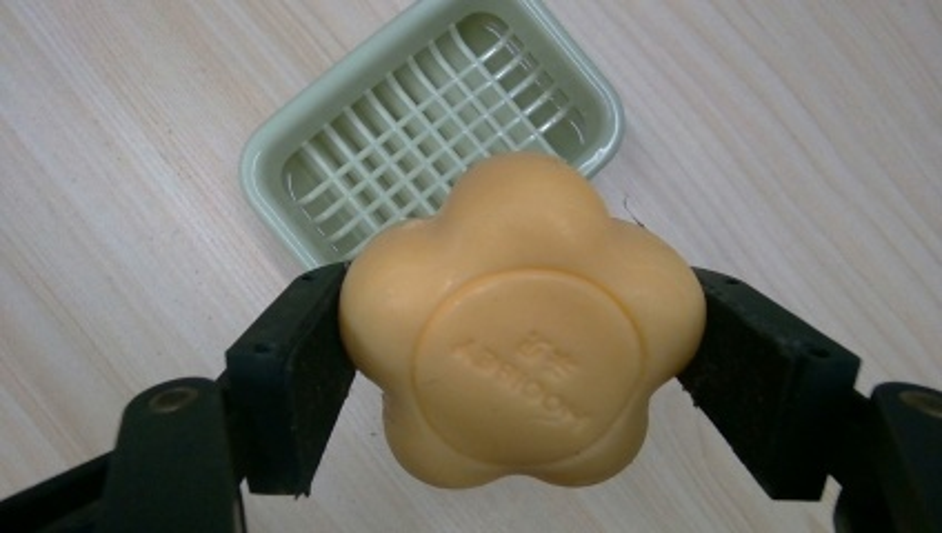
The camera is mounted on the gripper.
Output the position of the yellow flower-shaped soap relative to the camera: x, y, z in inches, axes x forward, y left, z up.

(2.7, -0.3, -0.2)

